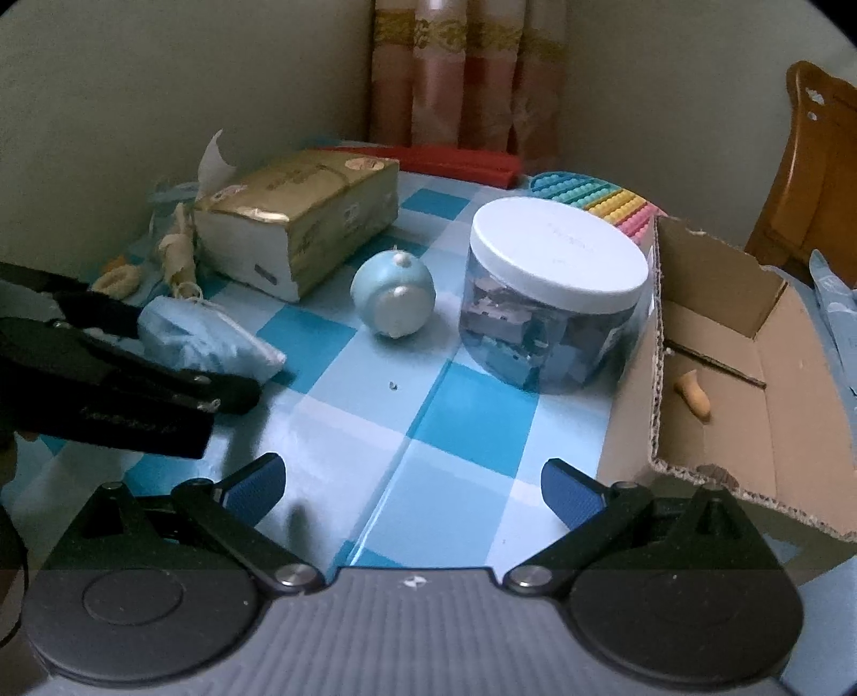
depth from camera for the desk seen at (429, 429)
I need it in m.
0.192 m.

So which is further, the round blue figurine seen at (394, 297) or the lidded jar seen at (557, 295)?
The round blue figurine.

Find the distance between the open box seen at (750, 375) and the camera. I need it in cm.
22.0 cm.

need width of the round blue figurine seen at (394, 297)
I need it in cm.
4.5 cm.

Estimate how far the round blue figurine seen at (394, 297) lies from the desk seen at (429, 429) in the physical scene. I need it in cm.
6.9 cm.

